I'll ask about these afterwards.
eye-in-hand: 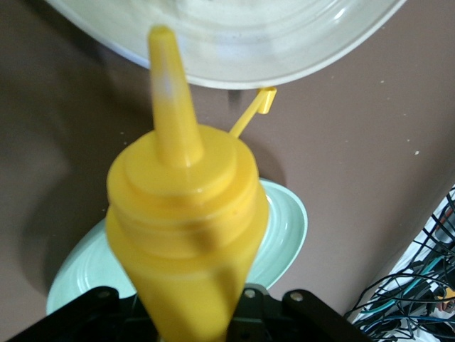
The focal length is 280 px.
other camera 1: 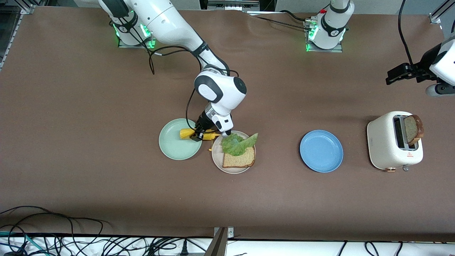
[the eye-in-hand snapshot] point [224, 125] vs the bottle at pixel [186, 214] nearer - the bottle at pixel [186, 214]
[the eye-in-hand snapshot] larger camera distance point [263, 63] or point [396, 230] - point [396, 230]
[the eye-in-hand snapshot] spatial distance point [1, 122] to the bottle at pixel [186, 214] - 10.2cm
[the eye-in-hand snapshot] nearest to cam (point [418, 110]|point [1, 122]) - point [1, 122]
